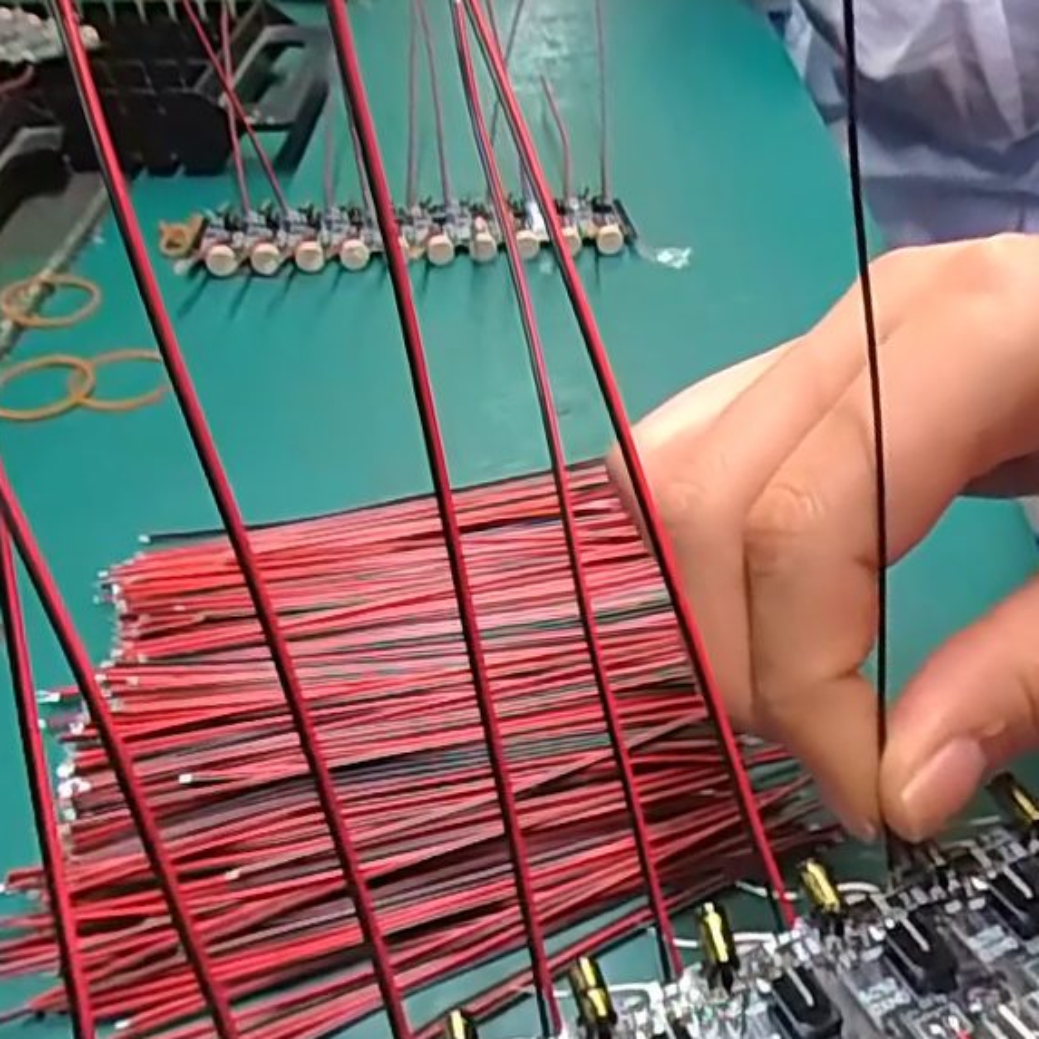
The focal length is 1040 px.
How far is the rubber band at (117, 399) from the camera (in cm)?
32.6
